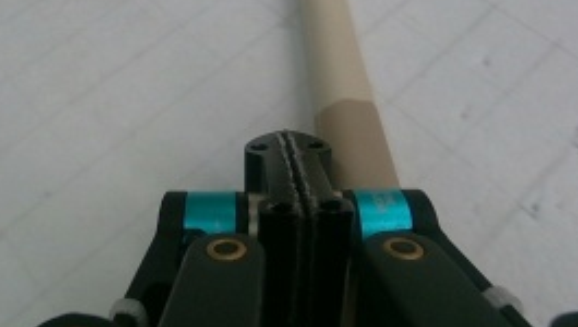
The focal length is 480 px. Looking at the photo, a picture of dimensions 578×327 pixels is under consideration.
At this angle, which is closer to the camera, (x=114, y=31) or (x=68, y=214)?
(x=68, y=214)

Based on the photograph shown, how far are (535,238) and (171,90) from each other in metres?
0.095

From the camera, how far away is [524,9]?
14.4 cm

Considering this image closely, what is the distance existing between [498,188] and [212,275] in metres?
0.083

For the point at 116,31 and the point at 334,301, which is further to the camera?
the point at 116,31

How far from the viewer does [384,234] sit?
7.2 centimetres

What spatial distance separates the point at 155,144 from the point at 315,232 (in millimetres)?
60

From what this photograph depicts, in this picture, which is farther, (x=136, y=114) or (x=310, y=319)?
(x=136, y=114)

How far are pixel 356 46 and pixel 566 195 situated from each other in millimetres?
63

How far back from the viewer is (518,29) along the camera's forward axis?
0.141m

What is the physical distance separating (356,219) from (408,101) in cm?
6.1

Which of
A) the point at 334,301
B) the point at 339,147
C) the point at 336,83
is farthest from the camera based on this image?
the point at 336,83

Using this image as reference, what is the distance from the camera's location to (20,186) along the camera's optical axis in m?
0.111

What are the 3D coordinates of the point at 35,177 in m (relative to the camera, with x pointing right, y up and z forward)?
(-0.063, -0.004, 0.112)

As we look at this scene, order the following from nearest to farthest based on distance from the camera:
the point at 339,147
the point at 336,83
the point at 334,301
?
the point at 334,301 < the point at 339,147 < the point at 336,83

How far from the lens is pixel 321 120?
0.120 metres

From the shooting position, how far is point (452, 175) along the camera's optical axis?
0.120 meters

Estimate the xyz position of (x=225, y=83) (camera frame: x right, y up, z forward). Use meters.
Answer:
(-0.017, 0.022, 0.128)

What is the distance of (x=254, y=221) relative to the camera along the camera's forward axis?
0.077m

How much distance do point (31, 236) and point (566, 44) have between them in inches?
5.88

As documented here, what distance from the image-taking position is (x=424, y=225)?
0.077 m

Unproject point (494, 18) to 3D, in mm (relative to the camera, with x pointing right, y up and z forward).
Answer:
(58, 42, 142)

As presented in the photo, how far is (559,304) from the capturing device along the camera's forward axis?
0.354 feet
